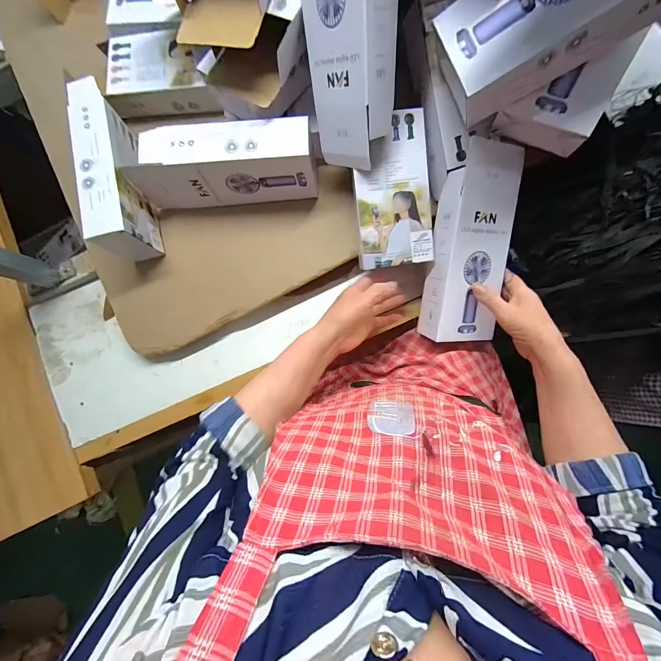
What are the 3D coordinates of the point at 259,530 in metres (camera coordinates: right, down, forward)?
(-0.044, 0.124, 0.193)

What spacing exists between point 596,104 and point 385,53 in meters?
0.226

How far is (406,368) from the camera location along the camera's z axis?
472 millimetres

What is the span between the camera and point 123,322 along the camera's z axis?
0.472 metres

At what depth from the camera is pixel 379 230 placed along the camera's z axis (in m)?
0.406

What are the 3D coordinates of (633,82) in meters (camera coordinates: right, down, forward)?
(0.357, -0.292, 0.365)

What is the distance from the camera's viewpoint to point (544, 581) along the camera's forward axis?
0.578 ft

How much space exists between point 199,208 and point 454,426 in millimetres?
462

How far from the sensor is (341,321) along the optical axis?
1.206 ft

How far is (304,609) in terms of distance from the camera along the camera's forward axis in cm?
16.1

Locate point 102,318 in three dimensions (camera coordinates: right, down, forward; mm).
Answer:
(-373, -20, 506)

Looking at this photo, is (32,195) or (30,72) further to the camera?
(32,195)

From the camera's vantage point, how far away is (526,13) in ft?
0.932

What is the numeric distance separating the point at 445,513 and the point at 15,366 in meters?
0.667

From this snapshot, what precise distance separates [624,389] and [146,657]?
2.351 ft

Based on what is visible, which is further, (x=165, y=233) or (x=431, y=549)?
(x=165, y=233)

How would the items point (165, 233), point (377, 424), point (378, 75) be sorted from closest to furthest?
point (377, 424)
point (378, 75)
point (165, 233)

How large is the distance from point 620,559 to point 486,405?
0.189 metres

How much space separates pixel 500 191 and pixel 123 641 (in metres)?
0.520

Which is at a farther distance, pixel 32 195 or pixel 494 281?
pixel 32 195

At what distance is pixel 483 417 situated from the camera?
1.267 ft

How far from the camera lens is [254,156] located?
1.271 ft

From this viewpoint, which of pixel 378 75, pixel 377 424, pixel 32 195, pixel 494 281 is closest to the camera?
pixel 377 424
